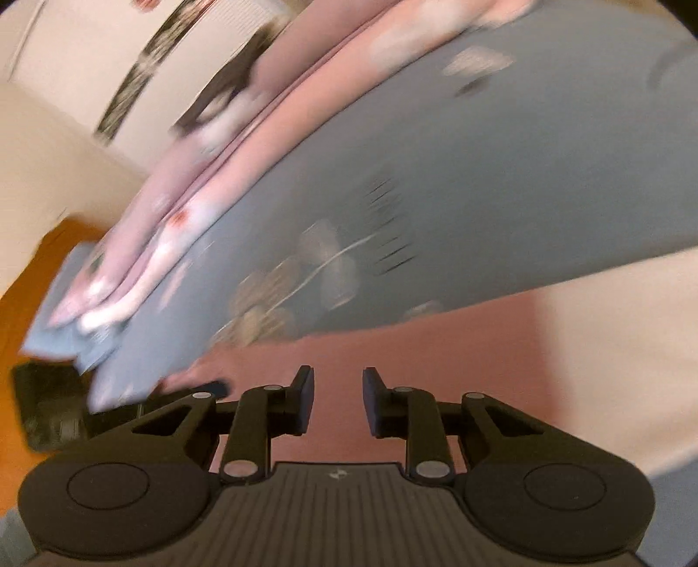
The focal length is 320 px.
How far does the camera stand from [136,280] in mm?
872

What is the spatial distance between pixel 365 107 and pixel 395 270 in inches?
14.71

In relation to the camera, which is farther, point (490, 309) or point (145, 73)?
point (145, 73)

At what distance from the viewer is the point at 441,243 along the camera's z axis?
24.6 cm

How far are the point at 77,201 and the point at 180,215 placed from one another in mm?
1738

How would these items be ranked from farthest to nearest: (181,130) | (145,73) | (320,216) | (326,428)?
(145,73) > (181,130) > (320,216) > (326,428)

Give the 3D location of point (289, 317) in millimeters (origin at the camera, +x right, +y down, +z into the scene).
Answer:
(-54, 18, 337)

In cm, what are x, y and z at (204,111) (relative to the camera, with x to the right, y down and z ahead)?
(-27.5, -38.1, 53.2)

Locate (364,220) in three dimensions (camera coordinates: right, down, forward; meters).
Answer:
(0.023, -0.083, 0.328)

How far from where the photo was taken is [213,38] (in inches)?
57.02

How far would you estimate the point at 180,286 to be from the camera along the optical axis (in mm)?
696

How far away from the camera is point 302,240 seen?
398 mm

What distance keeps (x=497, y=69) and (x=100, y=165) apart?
8.896 feet

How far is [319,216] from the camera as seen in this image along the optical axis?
39.6 cm

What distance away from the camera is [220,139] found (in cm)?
58.3

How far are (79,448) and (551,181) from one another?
0.966 feet

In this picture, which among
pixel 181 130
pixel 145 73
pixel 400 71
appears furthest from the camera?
pixel 145 73

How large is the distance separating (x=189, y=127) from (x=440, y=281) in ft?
2.076

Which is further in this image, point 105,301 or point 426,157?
point 105,301

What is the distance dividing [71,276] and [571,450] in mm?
1812

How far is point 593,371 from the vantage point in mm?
127

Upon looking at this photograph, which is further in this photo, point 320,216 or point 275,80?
point 275,80

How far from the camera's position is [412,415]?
0.085 meters
